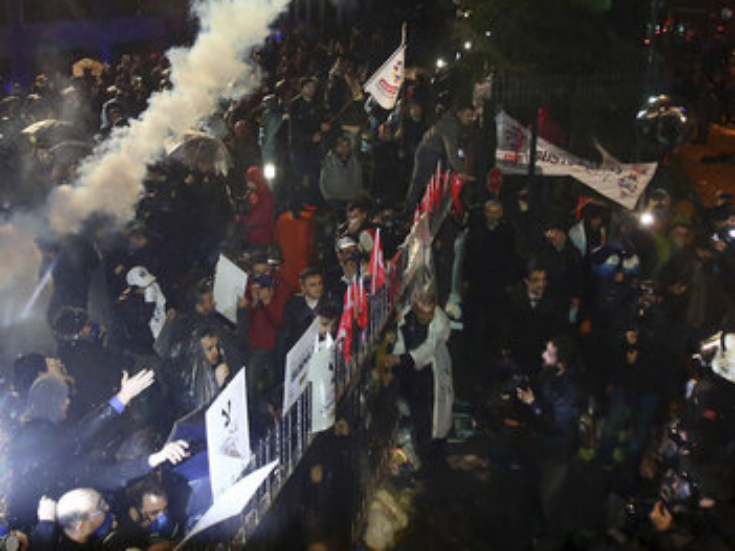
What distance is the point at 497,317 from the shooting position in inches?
345

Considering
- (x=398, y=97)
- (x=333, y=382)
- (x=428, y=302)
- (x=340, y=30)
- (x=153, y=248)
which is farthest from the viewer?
(x=340, y=30)

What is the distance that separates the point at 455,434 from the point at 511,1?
49.6 ft

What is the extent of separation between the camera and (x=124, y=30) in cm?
3939

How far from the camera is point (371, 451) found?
7141 millimetres

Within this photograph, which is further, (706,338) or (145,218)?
(145,218)

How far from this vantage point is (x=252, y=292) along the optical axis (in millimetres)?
7414

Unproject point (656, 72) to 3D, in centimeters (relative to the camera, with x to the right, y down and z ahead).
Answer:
(637, -449, 1991)

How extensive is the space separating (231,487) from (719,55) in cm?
2875

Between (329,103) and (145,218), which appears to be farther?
(329,103)

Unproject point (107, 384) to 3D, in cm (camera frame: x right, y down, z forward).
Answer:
(-202, 84, 701)

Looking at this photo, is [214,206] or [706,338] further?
[214,206]

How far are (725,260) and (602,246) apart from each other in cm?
173

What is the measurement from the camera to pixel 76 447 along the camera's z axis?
6.20m

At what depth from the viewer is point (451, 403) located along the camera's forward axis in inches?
306

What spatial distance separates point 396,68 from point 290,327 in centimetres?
657

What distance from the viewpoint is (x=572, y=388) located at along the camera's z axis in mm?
7400

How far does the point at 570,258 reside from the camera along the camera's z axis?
28.8 ft

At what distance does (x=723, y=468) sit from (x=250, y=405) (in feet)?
12.1

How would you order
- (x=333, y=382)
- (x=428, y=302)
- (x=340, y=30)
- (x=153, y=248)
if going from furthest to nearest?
(x=340, y=30) → (x=153, y=248) → (x=428, y=302) → (x=333, y=382)

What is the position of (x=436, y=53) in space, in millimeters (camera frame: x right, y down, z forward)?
(2098, -6782, 27428)

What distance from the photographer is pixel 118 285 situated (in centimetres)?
863

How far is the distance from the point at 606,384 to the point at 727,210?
3392 millimetres
